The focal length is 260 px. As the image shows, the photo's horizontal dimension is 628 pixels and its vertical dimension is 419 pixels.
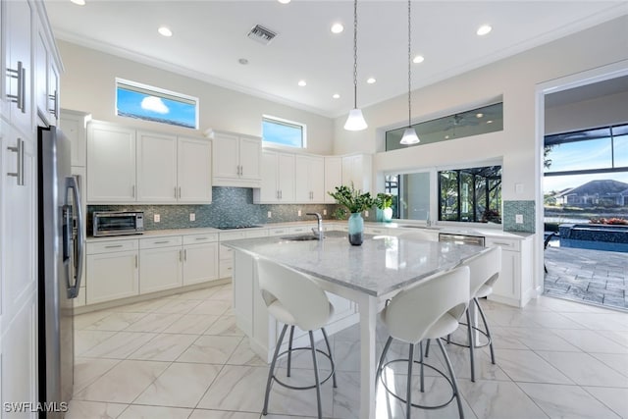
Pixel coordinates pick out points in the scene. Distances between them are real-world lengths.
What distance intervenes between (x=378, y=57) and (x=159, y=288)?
4431 mm

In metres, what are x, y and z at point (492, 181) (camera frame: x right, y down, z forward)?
(2.78, -0.44, 4.02)

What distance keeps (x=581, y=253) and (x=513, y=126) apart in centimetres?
473

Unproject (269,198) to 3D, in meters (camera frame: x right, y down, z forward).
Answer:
(-0.85, -0.20, 4.89)

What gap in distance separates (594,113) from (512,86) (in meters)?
2.83

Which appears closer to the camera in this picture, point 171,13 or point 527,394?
point 527,394

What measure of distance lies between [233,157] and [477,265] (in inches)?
148

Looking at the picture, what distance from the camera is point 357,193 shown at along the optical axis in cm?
217

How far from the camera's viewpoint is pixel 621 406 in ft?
5.27

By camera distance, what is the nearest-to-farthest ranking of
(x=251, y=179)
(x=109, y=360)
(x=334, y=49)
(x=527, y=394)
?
(x=527, y=394) < (x=109, y=360) < (x=334, y=49) < (x=251, y=179)

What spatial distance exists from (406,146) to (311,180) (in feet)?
6.62

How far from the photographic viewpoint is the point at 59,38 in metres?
3.19

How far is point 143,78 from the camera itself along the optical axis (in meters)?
3.81

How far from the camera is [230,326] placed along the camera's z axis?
2721 mm

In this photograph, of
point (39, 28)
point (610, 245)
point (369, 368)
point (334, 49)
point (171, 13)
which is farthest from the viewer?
point (610, 245)

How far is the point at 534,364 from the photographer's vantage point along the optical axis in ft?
6.64

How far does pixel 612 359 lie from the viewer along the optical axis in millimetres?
2090

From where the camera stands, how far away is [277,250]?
2008mm

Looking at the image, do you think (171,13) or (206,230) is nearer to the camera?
(171,13)

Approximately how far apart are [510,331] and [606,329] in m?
0.98

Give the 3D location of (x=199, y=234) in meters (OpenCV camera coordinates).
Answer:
(-1.68, 0.36, 3.78)

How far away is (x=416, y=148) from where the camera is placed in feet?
15.6

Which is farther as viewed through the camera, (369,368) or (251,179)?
(251,179)
